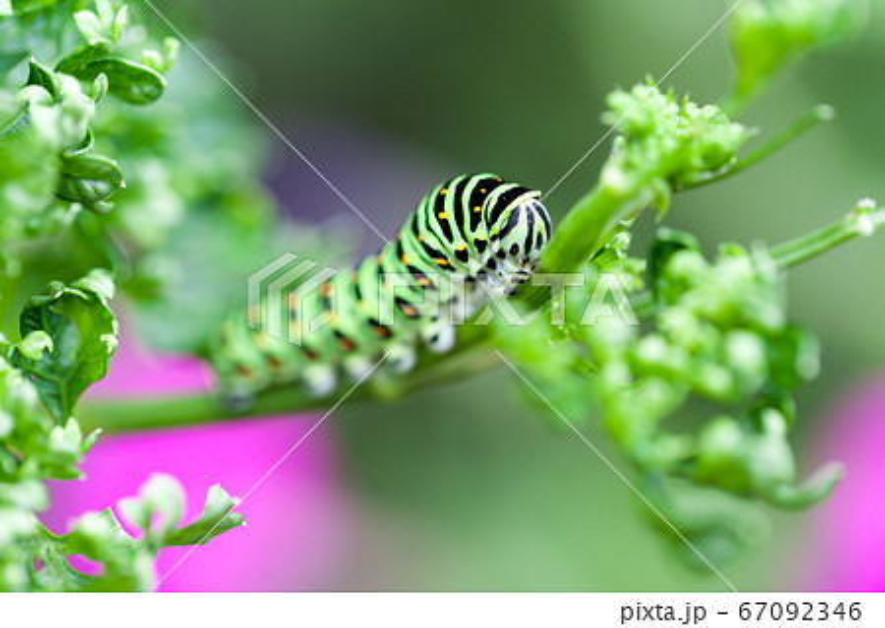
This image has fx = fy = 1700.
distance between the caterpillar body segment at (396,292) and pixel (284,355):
0.7 inches
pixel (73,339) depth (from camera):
4.3 inches
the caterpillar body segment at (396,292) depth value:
5.6 inches
